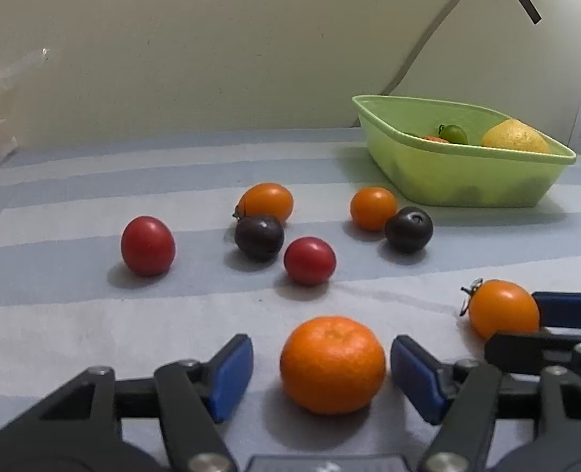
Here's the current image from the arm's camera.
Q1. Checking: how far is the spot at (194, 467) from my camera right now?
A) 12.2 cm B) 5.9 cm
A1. B) 5.9 cm

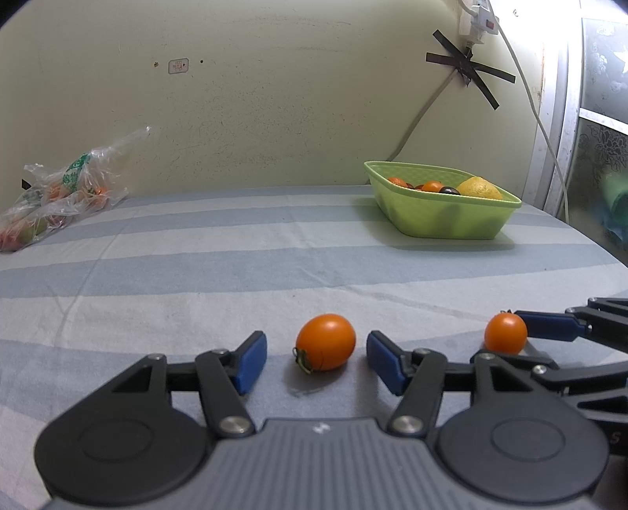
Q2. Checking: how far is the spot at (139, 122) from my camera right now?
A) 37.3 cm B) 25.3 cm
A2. A) 37.3 cm

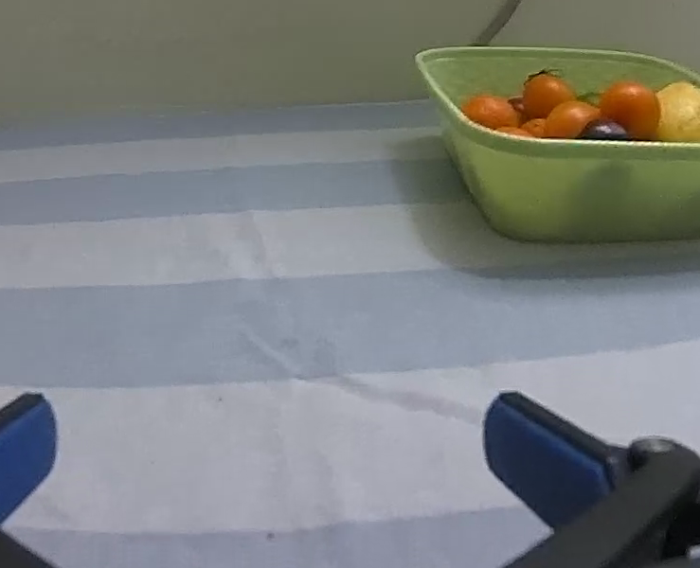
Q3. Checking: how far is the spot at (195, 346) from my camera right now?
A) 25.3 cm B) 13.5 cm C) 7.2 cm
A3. A) 25.3 cm

